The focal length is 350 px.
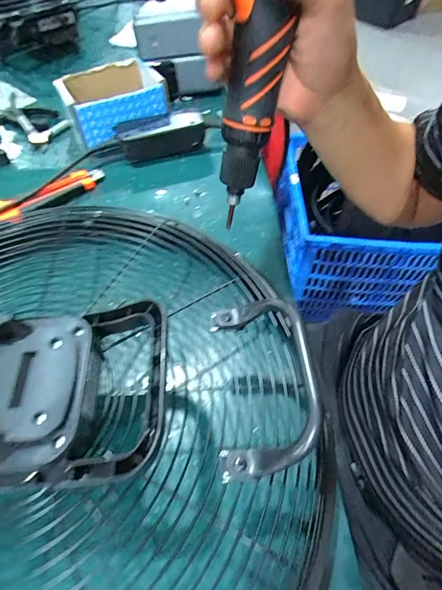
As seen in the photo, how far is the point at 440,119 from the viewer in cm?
31.4

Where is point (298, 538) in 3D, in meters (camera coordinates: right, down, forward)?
(0.056, 0.177, 0.252)

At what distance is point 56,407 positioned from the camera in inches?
8.06

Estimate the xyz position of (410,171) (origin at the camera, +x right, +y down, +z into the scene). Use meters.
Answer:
(0.195, -0.127, 0.358)

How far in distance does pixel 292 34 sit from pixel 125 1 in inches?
31.75

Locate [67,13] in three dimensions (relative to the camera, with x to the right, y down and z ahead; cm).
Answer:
(-30.3, -55.6, 68.8)

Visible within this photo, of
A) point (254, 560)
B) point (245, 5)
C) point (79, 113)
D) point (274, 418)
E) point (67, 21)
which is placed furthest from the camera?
point (67, 21)

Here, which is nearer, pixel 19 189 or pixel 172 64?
pixel 19 189

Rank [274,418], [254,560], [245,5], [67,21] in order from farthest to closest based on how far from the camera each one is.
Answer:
1. [67,21]
2. [274,418]
3. [254,560]
4. [245,5]

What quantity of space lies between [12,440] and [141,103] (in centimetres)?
45.0

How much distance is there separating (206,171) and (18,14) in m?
0.51

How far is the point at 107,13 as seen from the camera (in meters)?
0.81

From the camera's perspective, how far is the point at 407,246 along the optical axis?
0.83 m

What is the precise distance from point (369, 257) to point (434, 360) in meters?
0.64

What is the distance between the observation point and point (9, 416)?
19.6cm

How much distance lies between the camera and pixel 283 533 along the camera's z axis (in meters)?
0.26

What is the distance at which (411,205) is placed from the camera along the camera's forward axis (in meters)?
0.39

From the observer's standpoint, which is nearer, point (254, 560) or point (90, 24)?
point (254, 560)

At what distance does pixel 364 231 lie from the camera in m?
0.83

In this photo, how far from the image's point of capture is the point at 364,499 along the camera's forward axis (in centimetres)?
36.9

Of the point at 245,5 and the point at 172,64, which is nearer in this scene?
the point at 245,5

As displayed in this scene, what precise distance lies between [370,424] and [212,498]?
18.3 centimetres

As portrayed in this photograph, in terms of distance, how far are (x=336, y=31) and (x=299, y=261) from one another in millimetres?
725
